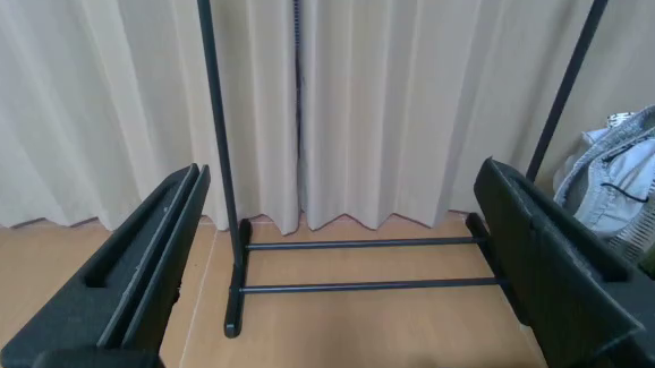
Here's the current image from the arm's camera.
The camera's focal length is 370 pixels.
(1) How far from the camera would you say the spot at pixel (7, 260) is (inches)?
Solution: 43.4 in
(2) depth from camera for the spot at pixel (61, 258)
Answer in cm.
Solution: 111.1 cm
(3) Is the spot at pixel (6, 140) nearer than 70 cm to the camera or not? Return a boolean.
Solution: false
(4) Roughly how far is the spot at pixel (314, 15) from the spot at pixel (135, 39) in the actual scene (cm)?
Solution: 41.9 cm
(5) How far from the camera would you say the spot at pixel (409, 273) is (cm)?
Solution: 109.5 cm
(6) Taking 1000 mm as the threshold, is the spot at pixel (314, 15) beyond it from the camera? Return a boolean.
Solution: false
